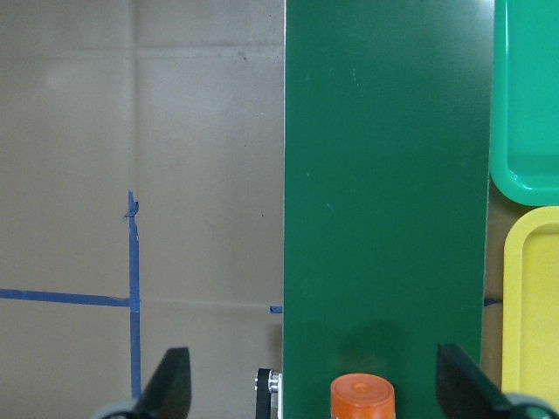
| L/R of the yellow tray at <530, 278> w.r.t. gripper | right |
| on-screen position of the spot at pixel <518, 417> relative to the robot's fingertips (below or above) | below |
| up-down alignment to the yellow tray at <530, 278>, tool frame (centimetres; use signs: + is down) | 2.1 |
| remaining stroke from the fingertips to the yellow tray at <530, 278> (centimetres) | 19.4 |
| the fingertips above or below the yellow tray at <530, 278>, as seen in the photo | below |
